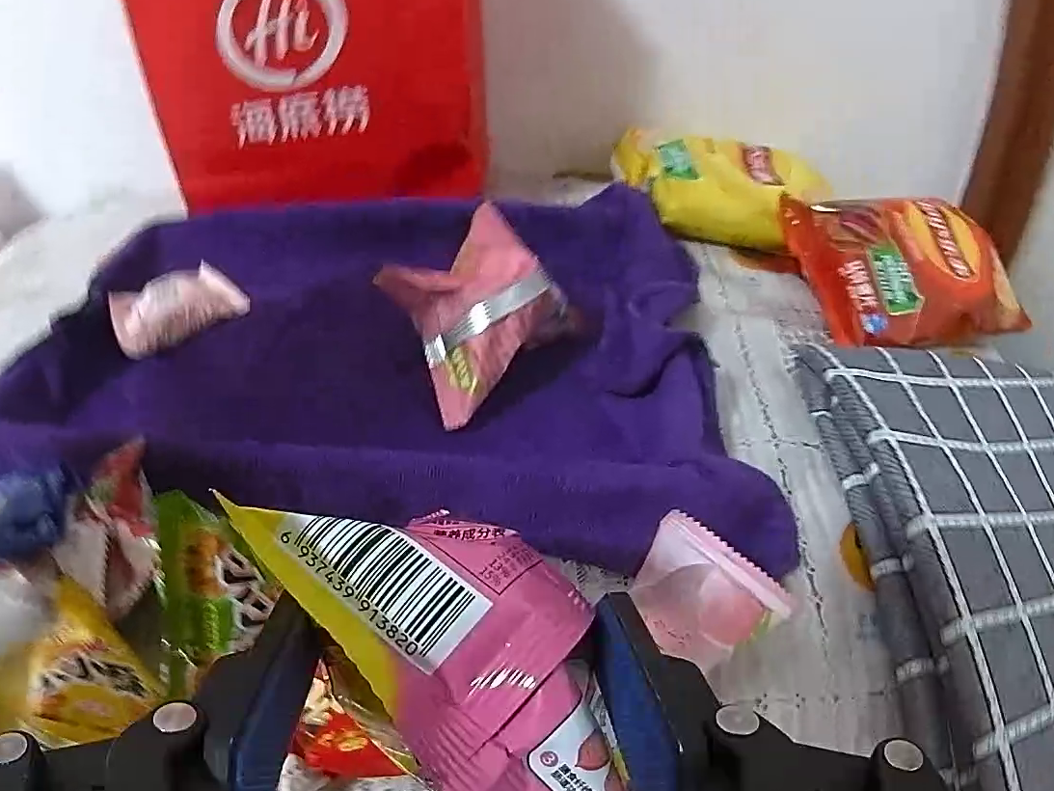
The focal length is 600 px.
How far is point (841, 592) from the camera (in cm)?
19.1
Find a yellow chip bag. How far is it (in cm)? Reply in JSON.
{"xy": [710, 188], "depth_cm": 33.8}
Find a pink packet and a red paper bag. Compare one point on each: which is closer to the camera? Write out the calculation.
Pink packet: pixel (495, 306), depth ≈ 24.1 cm
Red paper bag: pixel (302, 5), depth ≈ 27.3 cm
Compare the depths: 24.1 < 27.3
Closer to the camera: pink packet
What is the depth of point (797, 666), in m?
0.175
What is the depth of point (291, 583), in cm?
10.8
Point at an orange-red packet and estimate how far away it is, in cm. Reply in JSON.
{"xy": [897, 271], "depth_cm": 26.5}
